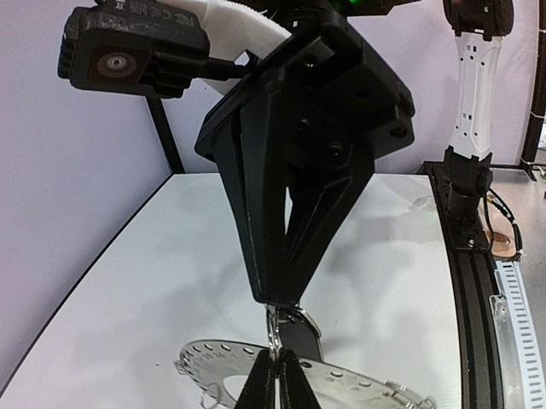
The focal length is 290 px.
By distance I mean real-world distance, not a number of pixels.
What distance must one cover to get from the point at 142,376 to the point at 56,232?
36.5 cm

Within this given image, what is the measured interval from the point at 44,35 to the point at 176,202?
51.6cm

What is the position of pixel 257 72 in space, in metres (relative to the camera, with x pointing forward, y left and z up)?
(0.122, 0.004, 0.060)

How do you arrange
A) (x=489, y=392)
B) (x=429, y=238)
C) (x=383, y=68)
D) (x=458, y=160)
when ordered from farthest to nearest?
(x=429, y=238)
(x=458, y=160)
(x=489, y=392)
(x=383, y=68)

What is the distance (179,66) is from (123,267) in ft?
1.810

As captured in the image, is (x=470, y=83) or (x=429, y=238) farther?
(x=429, y=238)

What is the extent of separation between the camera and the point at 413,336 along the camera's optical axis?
331 mm

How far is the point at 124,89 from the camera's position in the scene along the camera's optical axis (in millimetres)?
98

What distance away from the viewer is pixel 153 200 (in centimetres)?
74.5

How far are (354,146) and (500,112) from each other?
67.2 cm

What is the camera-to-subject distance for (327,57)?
10.1cm

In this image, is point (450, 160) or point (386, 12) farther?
point (450, 160)

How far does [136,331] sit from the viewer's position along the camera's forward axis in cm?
41.3

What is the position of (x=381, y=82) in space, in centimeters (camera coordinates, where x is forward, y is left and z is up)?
(10.1, -4.5, 4.8)

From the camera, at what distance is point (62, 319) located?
44.8 centimetres

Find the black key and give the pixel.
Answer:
(311, 334)

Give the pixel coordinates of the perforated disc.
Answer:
[213,356]

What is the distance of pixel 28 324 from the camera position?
421 mm

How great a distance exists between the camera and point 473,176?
38.2cm
